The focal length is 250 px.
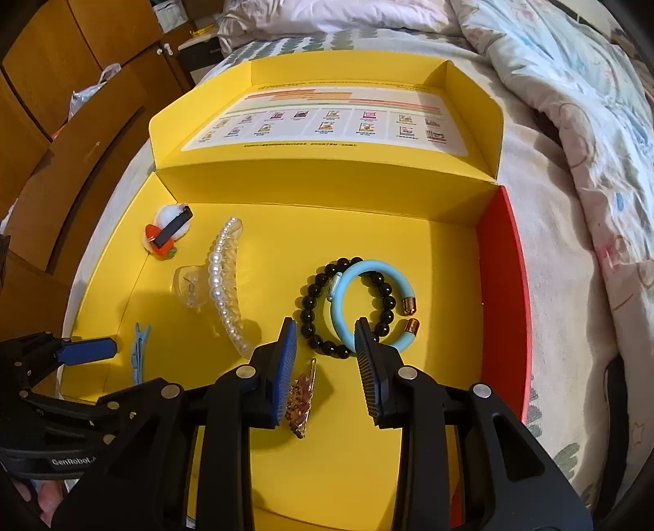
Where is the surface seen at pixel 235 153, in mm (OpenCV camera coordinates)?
(-77, -95, 198)

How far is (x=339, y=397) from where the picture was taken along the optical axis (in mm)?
142

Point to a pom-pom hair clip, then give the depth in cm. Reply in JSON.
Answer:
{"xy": [166, 233], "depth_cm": 20.2}

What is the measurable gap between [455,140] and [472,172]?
4.9cm

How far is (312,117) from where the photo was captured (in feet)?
0.734

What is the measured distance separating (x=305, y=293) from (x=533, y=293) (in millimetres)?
189

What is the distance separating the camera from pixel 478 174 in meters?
0.153

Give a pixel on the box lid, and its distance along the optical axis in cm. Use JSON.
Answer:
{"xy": [327, 119], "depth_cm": 21.7}

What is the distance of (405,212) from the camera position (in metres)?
0.200

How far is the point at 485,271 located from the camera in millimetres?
163

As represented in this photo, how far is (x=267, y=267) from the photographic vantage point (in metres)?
0.196

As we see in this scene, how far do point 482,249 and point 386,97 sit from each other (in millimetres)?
210

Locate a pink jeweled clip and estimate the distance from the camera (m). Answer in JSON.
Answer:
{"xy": [303, 396], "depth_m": 0.135}

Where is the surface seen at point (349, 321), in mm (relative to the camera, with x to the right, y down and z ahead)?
(18, 39, 165)

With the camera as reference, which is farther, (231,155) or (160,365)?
(231,155)

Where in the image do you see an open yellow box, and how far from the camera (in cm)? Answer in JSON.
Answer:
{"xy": [429, 245], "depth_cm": 18.7}

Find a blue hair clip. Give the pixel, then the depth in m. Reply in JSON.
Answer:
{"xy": [138, 351], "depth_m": 0.164}

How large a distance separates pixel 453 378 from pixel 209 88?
1.339ft

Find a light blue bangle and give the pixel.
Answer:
[347,302]

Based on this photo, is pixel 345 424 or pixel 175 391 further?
pixel 345 424

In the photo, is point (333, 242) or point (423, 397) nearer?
point (423, 397)

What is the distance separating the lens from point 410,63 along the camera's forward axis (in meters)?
0.275

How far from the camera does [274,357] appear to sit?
0.086 meters
